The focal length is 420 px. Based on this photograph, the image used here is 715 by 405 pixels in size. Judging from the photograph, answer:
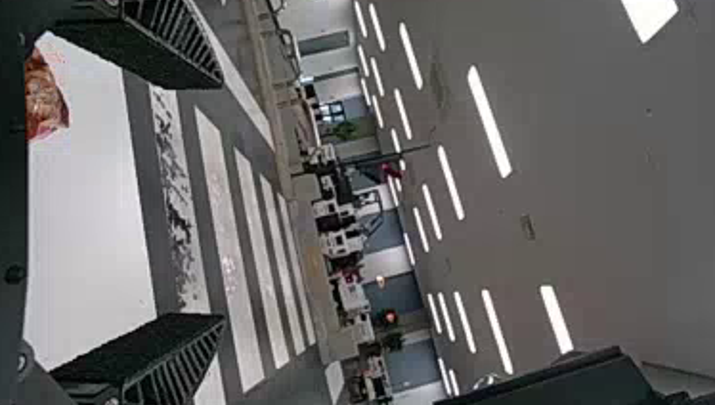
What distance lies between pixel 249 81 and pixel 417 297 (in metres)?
9.20

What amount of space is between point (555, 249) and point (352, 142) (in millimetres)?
9574

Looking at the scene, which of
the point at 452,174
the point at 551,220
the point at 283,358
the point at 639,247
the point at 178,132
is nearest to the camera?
the point at 639,247

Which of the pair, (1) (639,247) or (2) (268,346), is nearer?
(1) (639,247)

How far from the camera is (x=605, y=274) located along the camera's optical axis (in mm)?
2928

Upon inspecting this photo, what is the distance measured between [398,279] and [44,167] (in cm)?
1312.2

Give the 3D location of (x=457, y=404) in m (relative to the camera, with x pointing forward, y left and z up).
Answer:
(1.433, -0.350, -0.704)

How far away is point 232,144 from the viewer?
428.0 centimetres

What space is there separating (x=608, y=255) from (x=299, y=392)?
333.3cm

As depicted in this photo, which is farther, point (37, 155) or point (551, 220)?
point (551, 220)

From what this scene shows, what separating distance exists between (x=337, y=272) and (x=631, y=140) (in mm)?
7859

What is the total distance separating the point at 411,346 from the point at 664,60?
1277.7cm

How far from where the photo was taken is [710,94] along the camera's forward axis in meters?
1.73

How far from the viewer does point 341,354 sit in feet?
20.93

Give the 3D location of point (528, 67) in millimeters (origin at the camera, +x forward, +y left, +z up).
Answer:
(3320, -1401, 1104)

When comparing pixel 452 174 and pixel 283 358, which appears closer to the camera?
pixel 283 358

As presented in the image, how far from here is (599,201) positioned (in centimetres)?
278.2

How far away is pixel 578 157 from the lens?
115.03 inches

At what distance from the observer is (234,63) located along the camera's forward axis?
17.423 feet

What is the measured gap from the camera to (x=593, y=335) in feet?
10.86

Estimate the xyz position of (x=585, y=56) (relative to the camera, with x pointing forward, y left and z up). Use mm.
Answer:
(2540, -1444, 925)

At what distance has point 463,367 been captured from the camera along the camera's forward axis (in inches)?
384.92

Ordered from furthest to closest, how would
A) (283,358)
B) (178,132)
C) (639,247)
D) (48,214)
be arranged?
(283,358) > (178,132) > (639,247) > (48,214)
